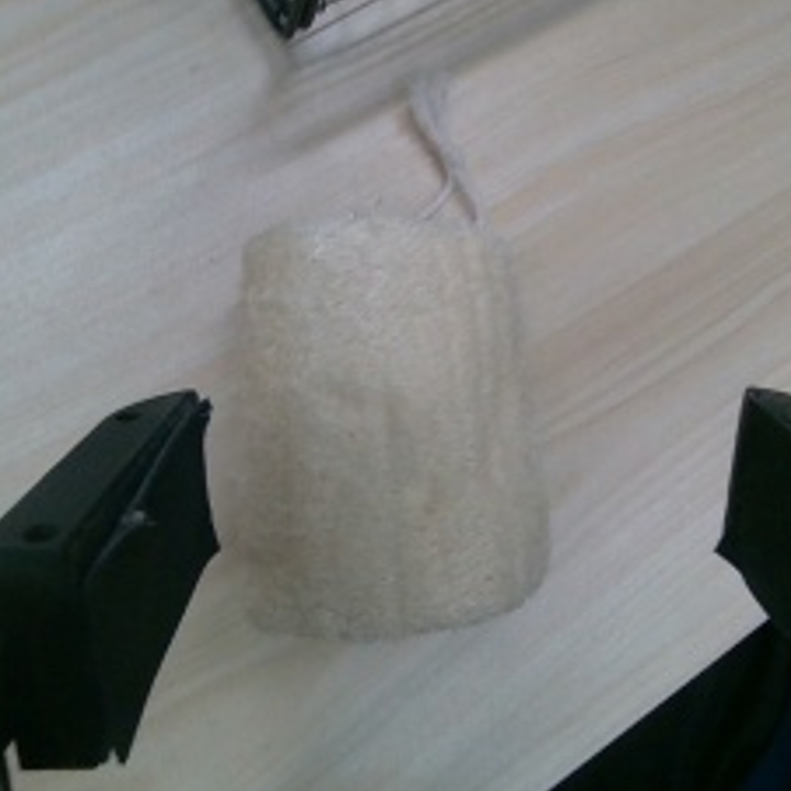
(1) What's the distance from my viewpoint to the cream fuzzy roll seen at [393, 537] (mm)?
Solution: I'd estimate 135 mm.
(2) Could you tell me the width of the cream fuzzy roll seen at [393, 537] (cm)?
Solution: About 5.5 cm across.
